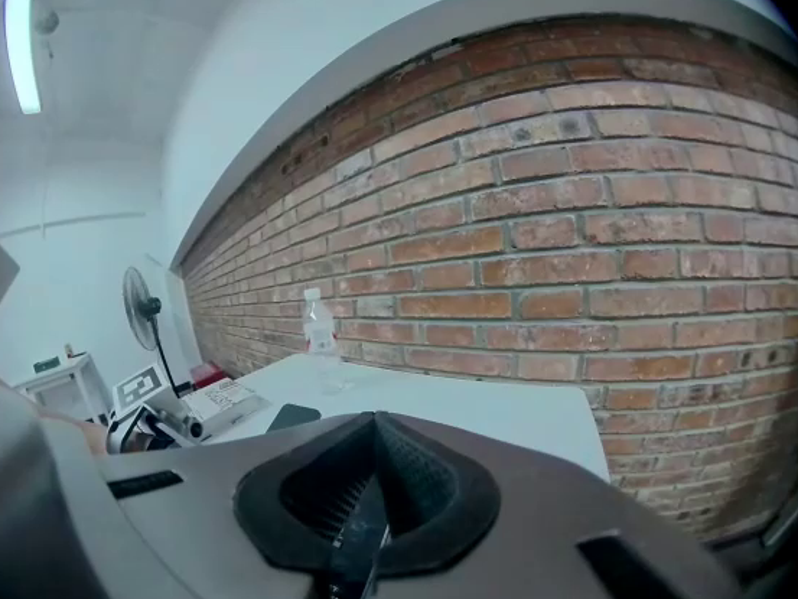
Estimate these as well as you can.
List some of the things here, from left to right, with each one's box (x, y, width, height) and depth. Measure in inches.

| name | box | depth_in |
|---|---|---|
| white box | [183, 380, 83, 62] | 14.5 |
| red box | [190, 361, 38, 29] | 48.3 |
| clear plastic bottle | [303, 289, 39, 102] | 16.8 |

